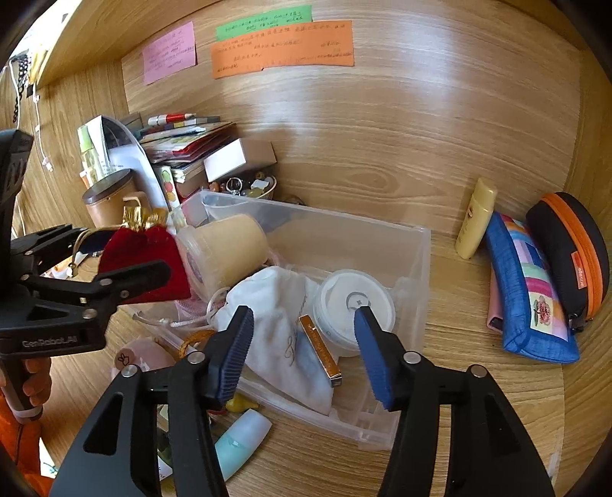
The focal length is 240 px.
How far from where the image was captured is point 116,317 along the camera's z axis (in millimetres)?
210

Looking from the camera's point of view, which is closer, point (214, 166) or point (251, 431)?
point (251, 431)

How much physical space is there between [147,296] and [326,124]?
27.3 centimetres

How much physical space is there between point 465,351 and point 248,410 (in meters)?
0.193

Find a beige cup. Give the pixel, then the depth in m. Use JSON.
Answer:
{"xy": [226, 249], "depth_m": 0.176}

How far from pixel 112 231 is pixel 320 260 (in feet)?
0.671

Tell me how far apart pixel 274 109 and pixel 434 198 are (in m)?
0.245

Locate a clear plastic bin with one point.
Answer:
(417, 268)

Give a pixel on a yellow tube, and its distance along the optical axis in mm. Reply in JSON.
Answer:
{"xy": [476, 218], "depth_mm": 216}

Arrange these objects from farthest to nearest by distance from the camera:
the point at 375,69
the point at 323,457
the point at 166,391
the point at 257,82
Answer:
the point at 257,82, the point at 375,69, the point at 323,457, the point at 166,391

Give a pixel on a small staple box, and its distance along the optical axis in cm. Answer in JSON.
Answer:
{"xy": [321, 352], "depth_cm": 13.2}

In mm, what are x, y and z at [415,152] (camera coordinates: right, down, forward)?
(138, -124, 248)

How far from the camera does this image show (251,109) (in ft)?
0.939

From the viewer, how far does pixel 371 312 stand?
4.24 inches

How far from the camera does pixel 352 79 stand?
219mm

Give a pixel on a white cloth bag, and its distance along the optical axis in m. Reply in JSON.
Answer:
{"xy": [275, 321], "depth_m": 0.142}

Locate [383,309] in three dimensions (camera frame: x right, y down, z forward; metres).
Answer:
(0.062, 0.043, 0.171)

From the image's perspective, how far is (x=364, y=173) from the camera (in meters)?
0.291

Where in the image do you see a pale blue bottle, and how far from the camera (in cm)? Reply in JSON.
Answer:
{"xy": [241, 440], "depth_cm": 11.9}

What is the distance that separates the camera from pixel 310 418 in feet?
0.279

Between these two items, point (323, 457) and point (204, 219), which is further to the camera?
point (204, 219)

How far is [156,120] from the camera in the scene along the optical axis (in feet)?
0.940

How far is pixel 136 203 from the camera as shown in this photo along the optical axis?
267 mm
